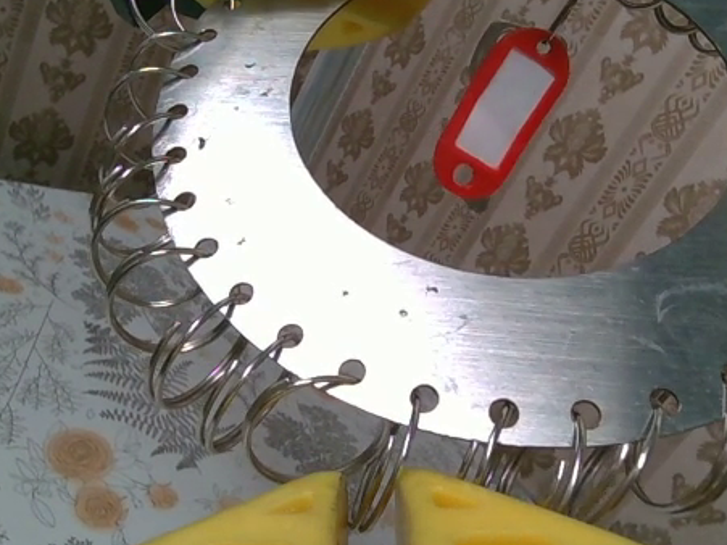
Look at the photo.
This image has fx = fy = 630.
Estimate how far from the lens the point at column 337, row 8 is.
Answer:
0.138 metres
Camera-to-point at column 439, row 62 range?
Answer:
0.763 metres
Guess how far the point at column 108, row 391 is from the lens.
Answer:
0.449 metres
